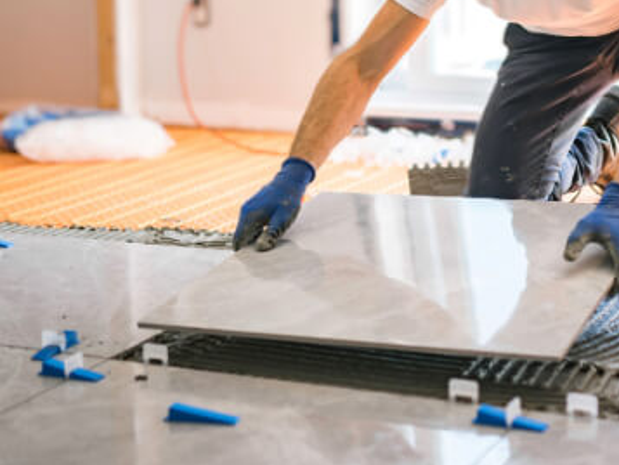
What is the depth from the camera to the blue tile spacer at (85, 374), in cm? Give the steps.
Edge pixels: (68, 372), (104, 377)
Physical size across the line of sight ~ 5.1 cm
Size in the image = sqrt((104 - 68)**2 + (377 - 372)**2) = 36 px
Focal length ~ 1190 px
Depth = focal length * physical size / size in the image = 1190 * 5.1 / 36 = 168.6 cm
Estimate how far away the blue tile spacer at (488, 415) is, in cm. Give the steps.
Edge pixels: (473, 418), (508, 422)
Physical size across the line of sight ~ 4.4 cm
Size in the image = sqrt((508 - 473)**2 + (422 - 418)**2) = 35 px
Depth = focal length * physical size / size in the image = 1190 * 4.4 / 35 = 149.6 cm
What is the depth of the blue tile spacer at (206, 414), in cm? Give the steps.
Edge pixels: (166, 412), (238, 417)
Physical size across the line of sight ~ 9.2 cm
Size in the image = sqrt((238 - 166)**2 + (417 - 412)**2) = 72 px
Depth = focal length * physical size / size in the image = 1190 * 9.2 / 72 = 152.1 cm
